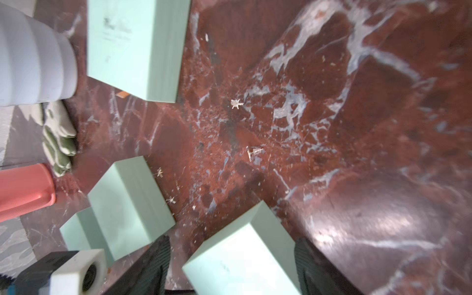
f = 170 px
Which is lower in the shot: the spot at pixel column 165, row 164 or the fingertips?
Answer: In the shot, the fingertips appear lower than the spot at pixel column 165, row 164.
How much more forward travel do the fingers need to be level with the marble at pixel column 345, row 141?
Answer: 4.2 cm forward.
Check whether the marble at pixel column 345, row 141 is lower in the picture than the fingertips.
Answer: No.
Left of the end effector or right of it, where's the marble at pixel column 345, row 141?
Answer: My answer: right.
